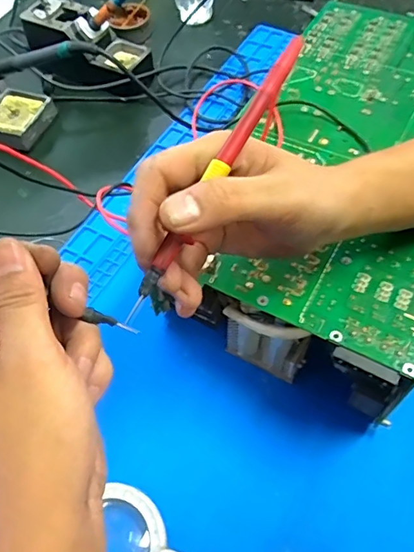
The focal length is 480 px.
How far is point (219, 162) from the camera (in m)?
0.23
